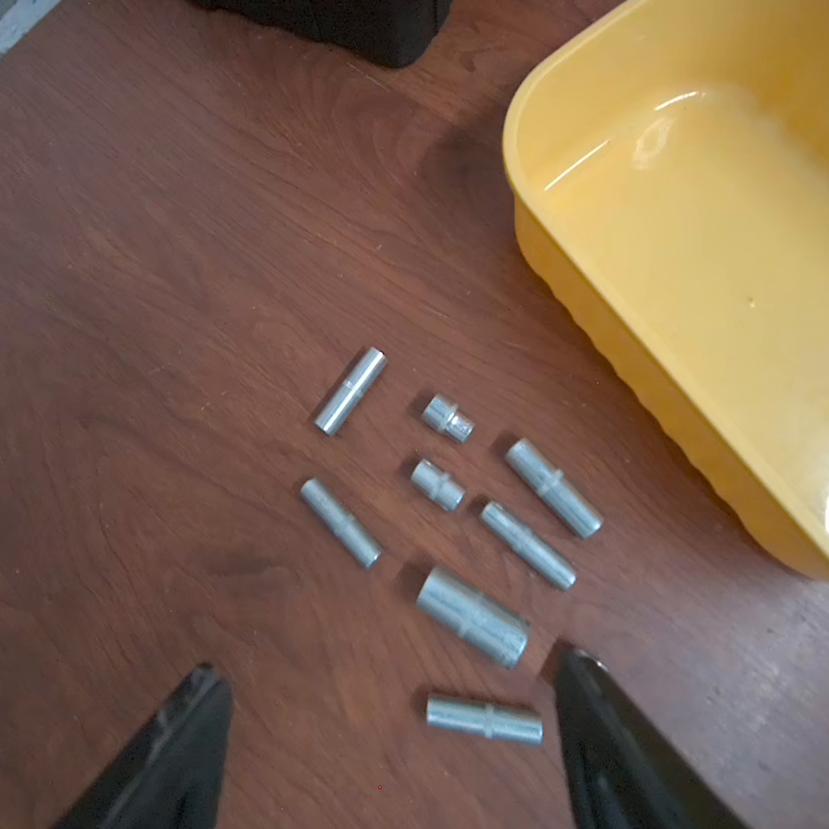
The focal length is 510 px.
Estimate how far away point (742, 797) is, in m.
0.198
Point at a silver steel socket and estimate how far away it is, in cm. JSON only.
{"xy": [345, 398], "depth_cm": 25.5}
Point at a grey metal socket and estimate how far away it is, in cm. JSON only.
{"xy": [315, 494], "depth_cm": 24.4}
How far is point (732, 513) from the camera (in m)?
0.224
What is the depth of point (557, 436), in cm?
24.4
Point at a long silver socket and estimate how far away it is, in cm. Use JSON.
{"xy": [452, 602], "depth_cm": 21.4}
